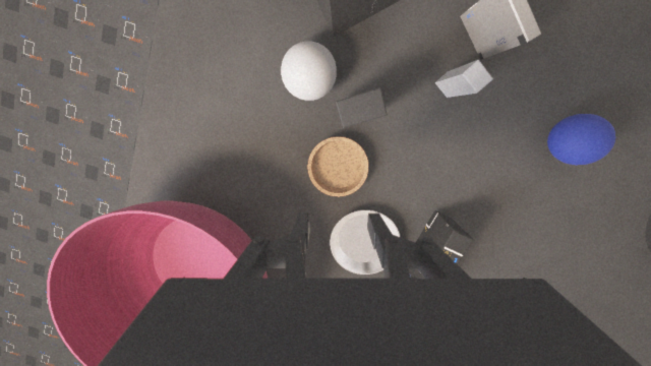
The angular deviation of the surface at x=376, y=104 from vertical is 90°.
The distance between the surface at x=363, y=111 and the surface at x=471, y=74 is 7.4 centimeters.
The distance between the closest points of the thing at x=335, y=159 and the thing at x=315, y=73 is 3.3 centimeters.
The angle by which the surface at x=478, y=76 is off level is 0°.
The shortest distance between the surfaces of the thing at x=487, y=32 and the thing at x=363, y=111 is 8.9 centimeters.
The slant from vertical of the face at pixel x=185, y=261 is 90°.
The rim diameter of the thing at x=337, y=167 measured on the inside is 4.6 centimeters.
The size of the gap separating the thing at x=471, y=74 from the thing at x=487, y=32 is 2.5 centimeters.
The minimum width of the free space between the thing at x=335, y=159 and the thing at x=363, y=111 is 1.0 centimeters.
